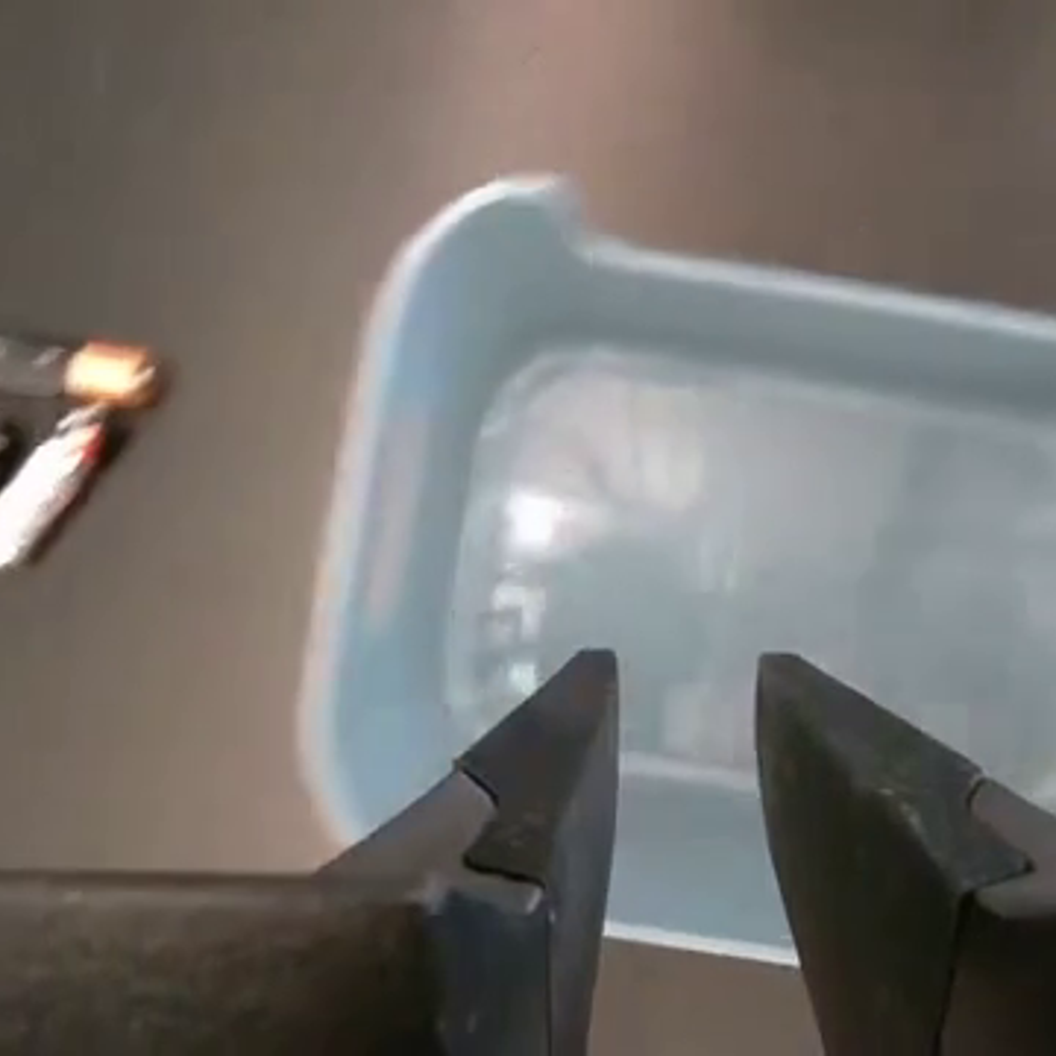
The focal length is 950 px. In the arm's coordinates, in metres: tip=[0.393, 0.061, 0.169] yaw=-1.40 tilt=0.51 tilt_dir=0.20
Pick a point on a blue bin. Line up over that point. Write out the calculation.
Blue bin: at (699, 464)
Where the gripper would land: (651, 694)
Gap right in the image ~ 0.014 m
Gap up in the image ~ 0.063 m
Image right, in the arm's axes = (cos(yaw), sin(yaw)) = (cos(-1.40), sin(-1.40)) = (0.170, -0.985)
Image up, in the arm's axes = (-sin(yaw), cos(yaw)) = (0.985, 0.170)
Move = gap right * image right + gap up * image up = 0.014 * (0.170, -0.985) + 0.063 * (0.985, 0.170) = (0.064, -0.003) m
New position = tip + move = (0.393, 0.061) + (0.064, -0.003) = (0.457, 0.058) m
Distance to move = sqrt(0.064**2 + (-0.003)**2) = 0.064 m
Already lined up (within 0.02 m)? 0.064 >= 0.02, so no
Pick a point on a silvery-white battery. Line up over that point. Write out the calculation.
Silvery-white battery: at (60, 464)
Where the gripper would land: (651, 694)
Gap right in the image ~ -0.157 m
Gap up in the image ~ 0.061 m
Image right, in the arm's axes = (cos(yaw), sin(yaw)) = (cos(-1.40), sin(-1.40)) = (0.170, -0.985)
Image up, in the arm's axes = (-sin(yaw), cos(yaw)) = (0.985, 0.170)
Move = gap right * image right + gap up * image up = -0.157 * (0.170, -0.985) + 0.061 * (0.985, 0.170) = (0.033, 0.165) m
New position = tip + move = (0.393, 0.061) + (0.033, 0.165) = (0.426, 0.226) m
Distance to move = sqrt(0.033**2 + 0.165**2) = 0.168 m
Already lined up (within 0.02 m)? 0.168 >= 0.02, so no
